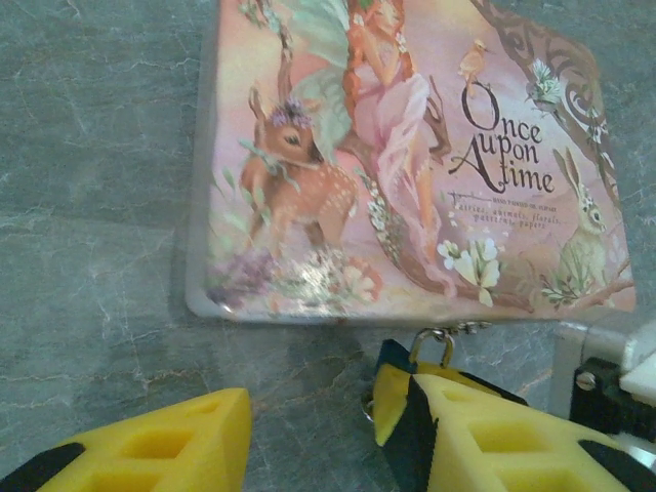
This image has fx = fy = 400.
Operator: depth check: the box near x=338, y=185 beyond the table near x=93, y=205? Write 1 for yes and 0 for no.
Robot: 0
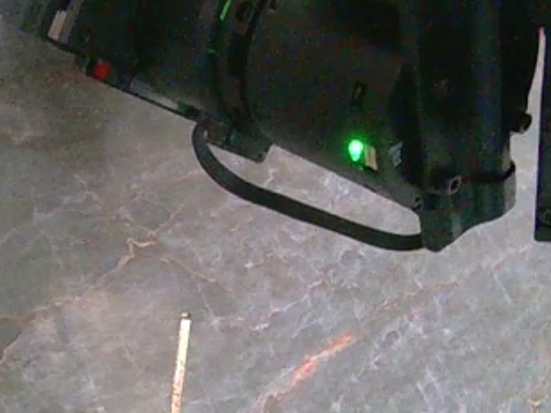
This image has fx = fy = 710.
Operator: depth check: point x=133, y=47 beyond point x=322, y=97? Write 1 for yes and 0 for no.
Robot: 1
